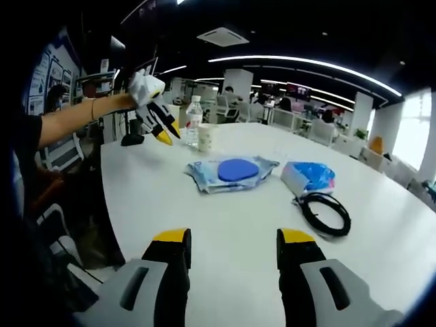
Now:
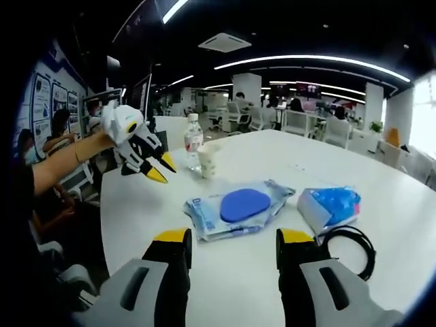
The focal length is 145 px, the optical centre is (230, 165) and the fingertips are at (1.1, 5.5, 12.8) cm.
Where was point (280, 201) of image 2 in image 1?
[267, 169]
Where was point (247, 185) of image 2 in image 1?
[240, 157]
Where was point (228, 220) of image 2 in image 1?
[225, 179]
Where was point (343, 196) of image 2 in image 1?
[320, 170]
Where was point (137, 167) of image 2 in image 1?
[151, 127]
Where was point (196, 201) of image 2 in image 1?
[197, 164]
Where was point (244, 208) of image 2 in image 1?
[238, 172]
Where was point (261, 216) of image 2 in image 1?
[252, 179]
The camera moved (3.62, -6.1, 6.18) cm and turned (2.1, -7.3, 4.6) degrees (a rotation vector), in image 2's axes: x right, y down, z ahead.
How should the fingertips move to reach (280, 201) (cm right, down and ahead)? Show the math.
Same point in image 1: (267, 169)
Lens distortion: too large to triangulate
Depth ≈ 28.4 cm
Right of the camera ≈ 10.6 cm
Down from the camera ≈ 7.4 cm
From the fingertips = (right, down, depth) − fingertips = (10.6, 7.4, 28.4) − (1.1, 5.5, 12.8) = (9.5, 1.9, 15.6) cm
Would closing now pinch that exact spot? no
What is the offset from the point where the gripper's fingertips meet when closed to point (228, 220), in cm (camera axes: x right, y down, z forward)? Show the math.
Same point in image 1: (225, 179)
Lens distortion: too large to triangulate
Depth ≈ 25.6 cm
Right of the camera ≈ -0.3 cm
Down from the camera ≈ 10.1 cm
From the fingertips = (right, down, depth) − fingertips = (-0.3, 10.1, 25.6) − (1.1, 5.5, 12.8) = (-1.4, 4.6, 12.8) cm
Would closing now pinch that exact spot? no
